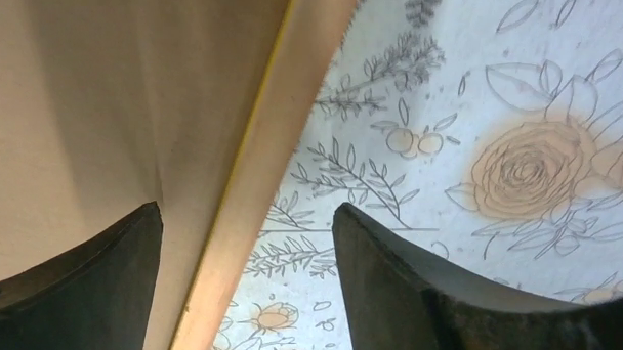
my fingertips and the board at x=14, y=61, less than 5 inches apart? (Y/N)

Y.

